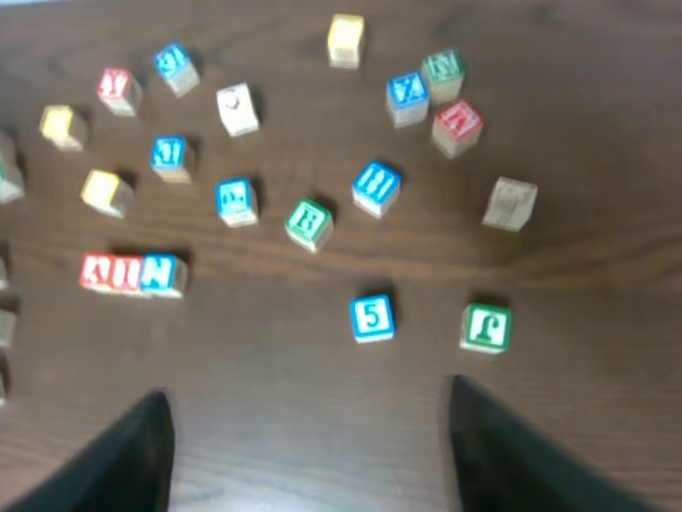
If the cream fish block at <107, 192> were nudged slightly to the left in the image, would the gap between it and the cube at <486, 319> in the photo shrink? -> No.
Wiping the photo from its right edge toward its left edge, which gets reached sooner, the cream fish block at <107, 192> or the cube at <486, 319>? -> The cube.
